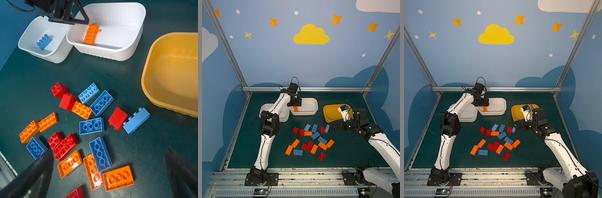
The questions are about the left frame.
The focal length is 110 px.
Would the gripper still be short of the light blue brick at x=136, y=120 after advancing 19 centimeters in the direction it points? Answer yes or no.
No.

If the end effector travels 25 centimeters straight along where it's pointed, does it stop short of the red brick at x=117, y=118? Answer yes or no.
No.

Is the red brick at x=117, y=118 on the gripper's line, within 5 centimeters? Answer yes or no.
No.

how much to nudge the hand left or right for the light blue brick at x=136, y=120
Tell me briefly.
Roughly 7.1 centimeters right.

